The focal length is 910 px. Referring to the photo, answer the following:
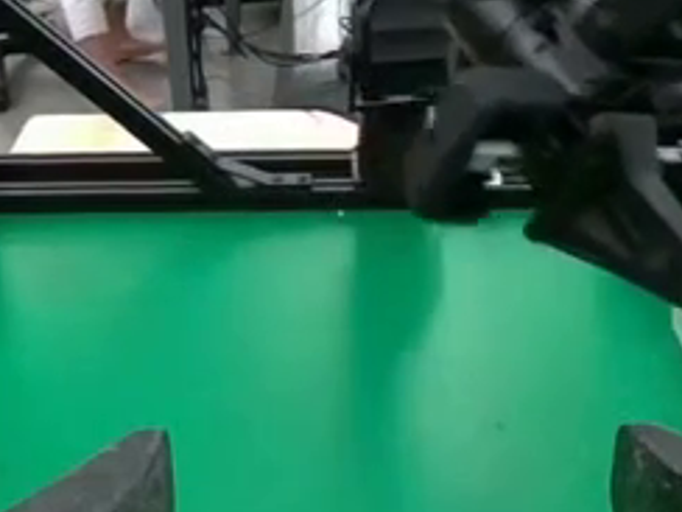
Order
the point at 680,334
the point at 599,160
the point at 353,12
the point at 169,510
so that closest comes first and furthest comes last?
the point at 169,510, the point at 599,160, the point at 680,334, the point at 353,12

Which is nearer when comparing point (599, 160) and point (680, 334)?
point (599, 160)

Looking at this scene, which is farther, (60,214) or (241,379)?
(60,214)

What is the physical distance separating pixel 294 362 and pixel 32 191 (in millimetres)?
315

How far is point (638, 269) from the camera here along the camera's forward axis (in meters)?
0.337

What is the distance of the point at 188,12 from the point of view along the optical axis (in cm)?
236.5

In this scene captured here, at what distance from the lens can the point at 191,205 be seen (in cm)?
76.5

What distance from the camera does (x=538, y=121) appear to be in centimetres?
33.8

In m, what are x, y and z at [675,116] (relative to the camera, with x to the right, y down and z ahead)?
(0.131, -0.054, 0.365)

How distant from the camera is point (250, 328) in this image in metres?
0.629

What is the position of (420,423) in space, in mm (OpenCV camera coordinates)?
(48, 102, 547)

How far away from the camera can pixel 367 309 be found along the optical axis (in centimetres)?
64.7

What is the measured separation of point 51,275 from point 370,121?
278 millimetres

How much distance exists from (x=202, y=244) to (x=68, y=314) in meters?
0.126

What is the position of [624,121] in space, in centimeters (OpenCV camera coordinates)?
(10.0, -4.7, 33.0)

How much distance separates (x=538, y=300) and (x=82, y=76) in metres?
0.385

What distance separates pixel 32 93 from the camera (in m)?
2.736

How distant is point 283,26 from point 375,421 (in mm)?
2732

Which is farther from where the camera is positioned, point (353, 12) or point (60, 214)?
point (60, 214)

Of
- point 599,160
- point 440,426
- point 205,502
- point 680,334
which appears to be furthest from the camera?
point 680,334

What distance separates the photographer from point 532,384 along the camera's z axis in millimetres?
577

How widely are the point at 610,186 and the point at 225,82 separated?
2.639 m

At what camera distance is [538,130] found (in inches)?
13.43
